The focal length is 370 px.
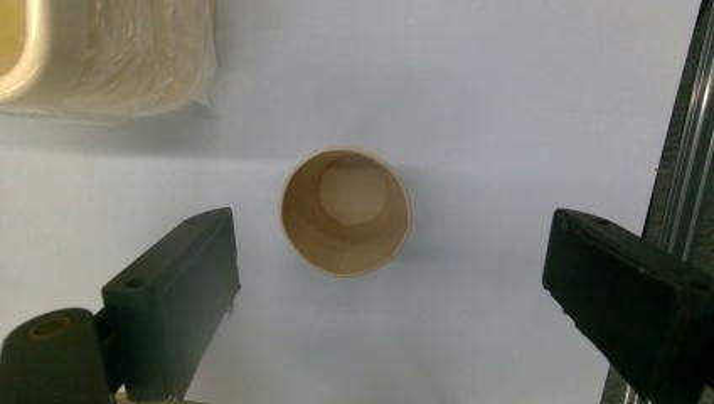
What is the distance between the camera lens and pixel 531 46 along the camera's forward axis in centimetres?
25.1

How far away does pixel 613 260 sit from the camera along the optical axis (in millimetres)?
74

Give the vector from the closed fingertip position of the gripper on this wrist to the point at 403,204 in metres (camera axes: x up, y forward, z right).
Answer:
(0.005, 0.097, 0.018)

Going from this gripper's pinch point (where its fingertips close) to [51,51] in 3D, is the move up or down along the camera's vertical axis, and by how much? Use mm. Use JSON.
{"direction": "up", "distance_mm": 60}

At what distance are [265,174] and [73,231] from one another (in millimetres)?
168

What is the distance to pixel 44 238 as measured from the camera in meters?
0.30

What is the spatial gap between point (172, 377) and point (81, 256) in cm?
30.3

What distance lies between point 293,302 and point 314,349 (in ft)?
0.15

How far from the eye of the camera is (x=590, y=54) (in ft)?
0.82

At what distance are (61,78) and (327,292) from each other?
21.6 cm

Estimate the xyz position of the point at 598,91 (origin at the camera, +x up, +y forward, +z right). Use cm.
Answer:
(7.7, 25.4, 16.9)

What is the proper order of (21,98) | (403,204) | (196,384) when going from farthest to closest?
(196,384)
(403,204)
(21,98)

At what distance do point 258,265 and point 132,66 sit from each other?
171 mm

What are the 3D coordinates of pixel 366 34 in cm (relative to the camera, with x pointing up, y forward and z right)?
(11.7, 25.5, 0.7)

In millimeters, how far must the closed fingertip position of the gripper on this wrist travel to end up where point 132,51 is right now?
142

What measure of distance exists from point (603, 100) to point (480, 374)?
0.23m

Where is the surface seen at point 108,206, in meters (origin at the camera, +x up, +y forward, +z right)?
(-0.004, 0.290, -0.197)

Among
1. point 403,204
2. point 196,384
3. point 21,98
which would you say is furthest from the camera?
point 196,384

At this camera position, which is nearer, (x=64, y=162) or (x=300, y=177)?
(x=300, y=177)

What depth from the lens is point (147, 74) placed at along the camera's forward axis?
177 millimetres

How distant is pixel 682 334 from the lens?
6.2 cm

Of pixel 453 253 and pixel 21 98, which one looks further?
pixel 453 253

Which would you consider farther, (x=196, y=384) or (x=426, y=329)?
(x=196, y=384)

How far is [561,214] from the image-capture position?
0.09 meters

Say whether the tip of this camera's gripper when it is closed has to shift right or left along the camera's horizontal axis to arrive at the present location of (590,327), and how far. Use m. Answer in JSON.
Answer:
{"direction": "right", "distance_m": 0.045}

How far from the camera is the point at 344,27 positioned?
0.26m

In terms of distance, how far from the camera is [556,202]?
27.0cm
